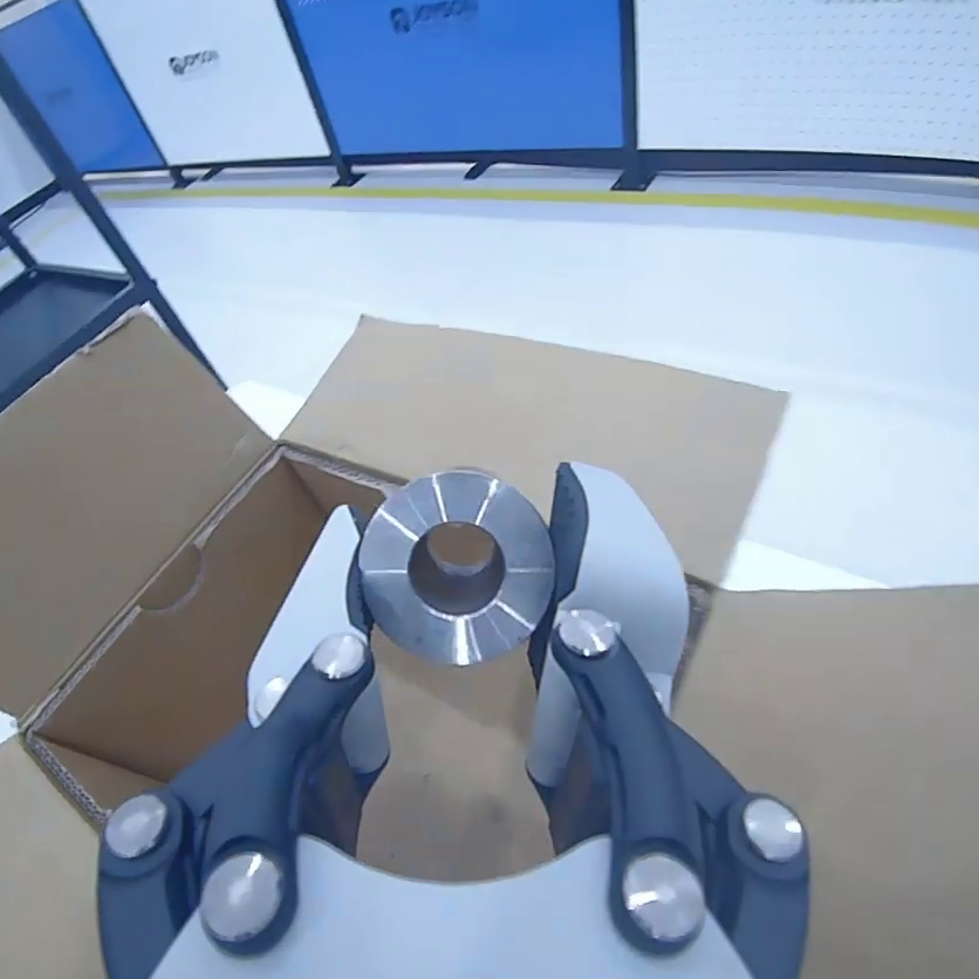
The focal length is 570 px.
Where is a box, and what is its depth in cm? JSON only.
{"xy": [98, 565], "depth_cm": 33.4}
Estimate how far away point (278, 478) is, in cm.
40.9
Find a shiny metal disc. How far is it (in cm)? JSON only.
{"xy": [436, 526], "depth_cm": 11.4}
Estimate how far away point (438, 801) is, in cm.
37.1
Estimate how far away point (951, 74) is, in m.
1.416
